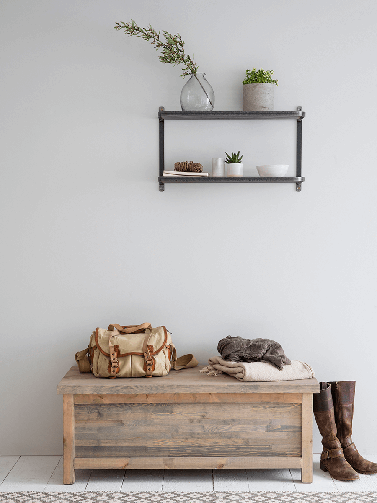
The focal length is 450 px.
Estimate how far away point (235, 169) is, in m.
2.273
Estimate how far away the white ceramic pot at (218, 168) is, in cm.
229.5
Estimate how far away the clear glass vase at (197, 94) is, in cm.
226.2
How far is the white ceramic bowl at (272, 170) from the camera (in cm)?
225.6
